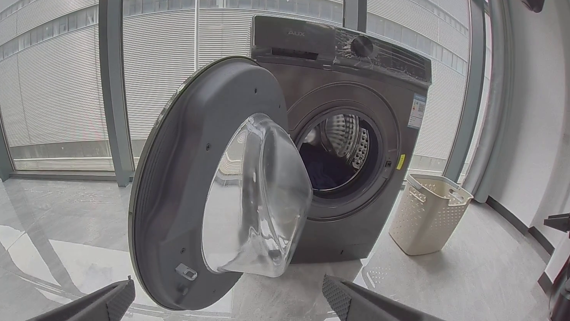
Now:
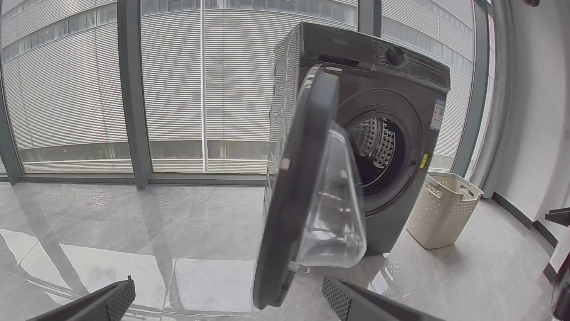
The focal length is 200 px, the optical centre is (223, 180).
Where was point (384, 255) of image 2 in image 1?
[362, 261]
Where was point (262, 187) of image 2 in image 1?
hidden
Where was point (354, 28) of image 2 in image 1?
[339, 25]
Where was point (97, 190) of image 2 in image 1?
[81, 187]
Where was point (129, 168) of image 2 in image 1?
[113, 166]
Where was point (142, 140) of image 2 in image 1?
[123, 138]
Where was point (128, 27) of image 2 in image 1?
[109, 28]
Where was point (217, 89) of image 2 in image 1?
hidden
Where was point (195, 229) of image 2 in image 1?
hidden
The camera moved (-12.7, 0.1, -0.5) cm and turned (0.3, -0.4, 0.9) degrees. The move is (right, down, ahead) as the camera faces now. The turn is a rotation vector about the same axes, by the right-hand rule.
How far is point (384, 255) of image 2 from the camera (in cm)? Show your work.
Match in image 1: (362, 261)
Lens distortion: too large to triangulate
Depth by eye ~ 74.9 cm
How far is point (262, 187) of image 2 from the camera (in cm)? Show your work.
Match in image 1: hidden, so can't triangulate
Depth by eye ~ 137.5 cm
